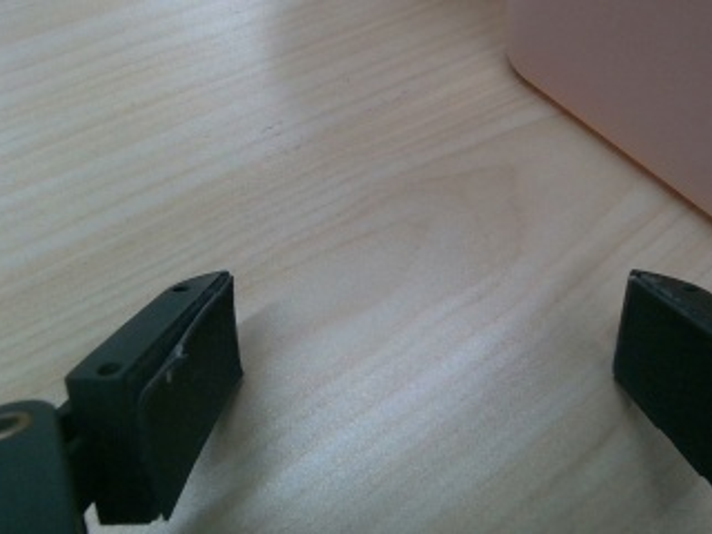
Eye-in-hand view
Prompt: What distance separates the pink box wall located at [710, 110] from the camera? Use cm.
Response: 9.9

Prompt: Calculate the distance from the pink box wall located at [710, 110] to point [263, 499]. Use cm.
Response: 12.1

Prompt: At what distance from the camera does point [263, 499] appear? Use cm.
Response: 9.0

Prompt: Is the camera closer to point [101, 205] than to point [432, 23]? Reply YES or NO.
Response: YES

